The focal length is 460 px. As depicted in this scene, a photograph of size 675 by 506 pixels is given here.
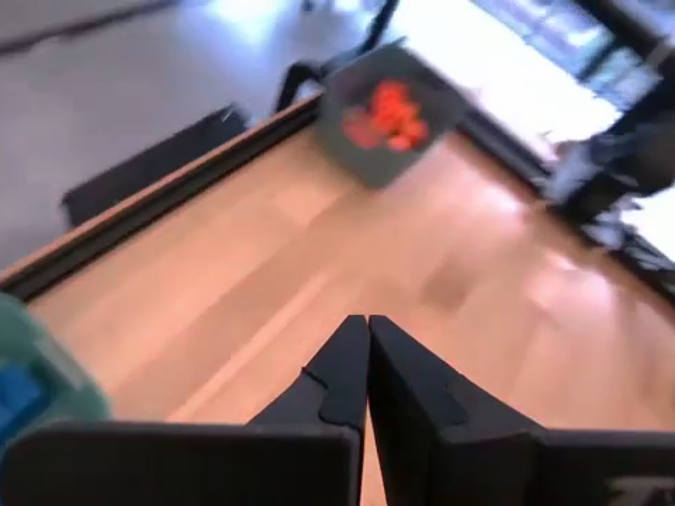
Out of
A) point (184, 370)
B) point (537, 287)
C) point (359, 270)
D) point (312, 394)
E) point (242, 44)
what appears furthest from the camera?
point (242, 44)

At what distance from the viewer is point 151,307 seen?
0.392m

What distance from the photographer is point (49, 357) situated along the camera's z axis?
28.6cm

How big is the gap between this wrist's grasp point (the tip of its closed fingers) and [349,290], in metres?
0.372

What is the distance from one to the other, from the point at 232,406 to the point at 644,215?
76.4 centimetres

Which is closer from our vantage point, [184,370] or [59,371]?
[59,371]

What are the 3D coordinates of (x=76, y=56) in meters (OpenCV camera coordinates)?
(-0.947, -0.711, 1.617)

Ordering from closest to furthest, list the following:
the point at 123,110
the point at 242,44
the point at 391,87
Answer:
the point at 391,87 < the point at 123,110 < the point at 242,44

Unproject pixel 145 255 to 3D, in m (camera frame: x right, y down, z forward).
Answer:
(-0.178, 0.002, 0.416)

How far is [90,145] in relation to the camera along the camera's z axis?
4.709 feet

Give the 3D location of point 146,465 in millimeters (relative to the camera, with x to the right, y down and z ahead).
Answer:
(-15, 17, 35)

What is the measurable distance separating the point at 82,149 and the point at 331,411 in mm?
1617

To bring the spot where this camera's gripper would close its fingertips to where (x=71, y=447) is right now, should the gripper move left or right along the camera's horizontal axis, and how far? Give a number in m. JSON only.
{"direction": "left", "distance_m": 0.028}

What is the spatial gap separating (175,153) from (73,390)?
0.748 m

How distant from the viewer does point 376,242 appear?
53.4cm

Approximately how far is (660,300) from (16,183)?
1542 millimetres

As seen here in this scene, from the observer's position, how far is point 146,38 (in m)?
1.810

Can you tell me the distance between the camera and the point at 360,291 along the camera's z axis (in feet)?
1.597

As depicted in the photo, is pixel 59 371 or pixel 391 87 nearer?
pixel 59 371

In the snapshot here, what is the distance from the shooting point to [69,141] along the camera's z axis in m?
1.415

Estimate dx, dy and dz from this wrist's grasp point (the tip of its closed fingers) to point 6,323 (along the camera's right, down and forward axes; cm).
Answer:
(-21.9, 2.5, 17.3)

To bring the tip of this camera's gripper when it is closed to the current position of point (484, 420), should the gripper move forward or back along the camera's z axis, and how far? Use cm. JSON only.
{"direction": "back", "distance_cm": 5.0}

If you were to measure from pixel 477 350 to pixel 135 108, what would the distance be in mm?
1525

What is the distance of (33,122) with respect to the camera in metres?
1.403

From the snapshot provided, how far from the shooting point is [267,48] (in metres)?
2.068

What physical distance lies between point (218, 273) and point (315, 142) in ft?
0.787

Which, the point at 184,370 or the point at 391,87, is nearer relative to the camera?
the point at 184,370
